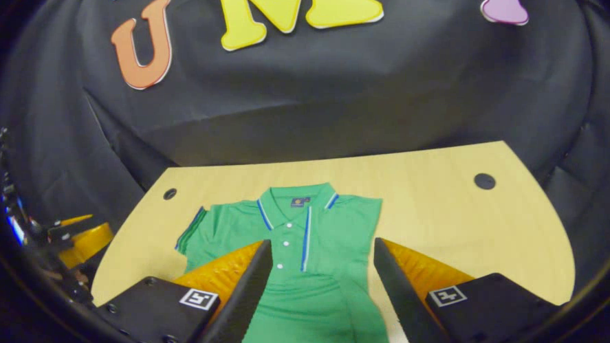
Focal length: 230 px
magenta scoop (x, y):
not in frame
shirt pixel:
(291,238)
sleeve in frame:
yes
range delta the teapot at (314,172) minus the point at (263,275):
no teapot visible
